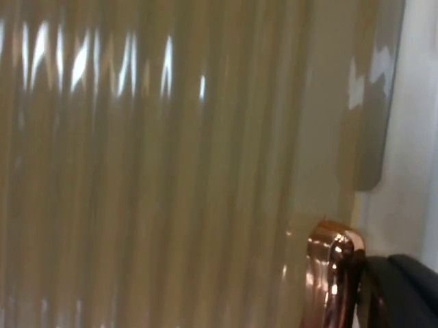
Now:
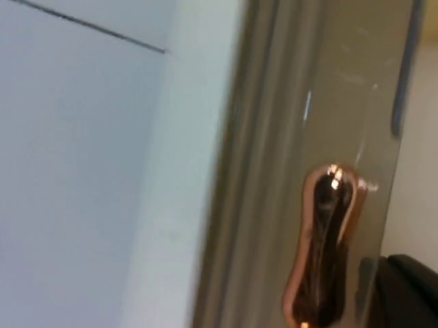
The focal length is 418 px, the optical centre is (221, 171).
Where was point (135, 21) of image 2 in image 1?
out of view
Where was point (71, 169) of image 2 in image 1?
out of view
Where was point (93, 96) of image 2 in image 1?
out of view
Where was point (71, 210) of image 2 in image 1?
out of view
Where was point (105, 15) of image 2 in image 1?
out of view
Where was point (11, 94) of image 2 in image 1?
out of view
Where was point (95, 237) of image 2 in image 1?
out of view
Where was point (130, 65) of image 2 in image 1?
out of view
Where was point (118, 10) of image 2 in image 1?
out of view
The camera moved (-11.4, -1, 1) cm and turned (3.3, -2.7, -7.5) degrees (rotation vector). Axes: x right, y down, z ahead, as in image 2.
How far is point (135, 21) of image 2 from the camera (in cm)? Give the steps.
Match in image 1: out of view, so can't triangulate
Depth by eye: about 33.3 cm
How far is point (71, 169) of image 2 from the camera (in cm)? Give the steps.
Match in image 1: out of view, so can't triangulate
Depth by eye: about 33.9 cm
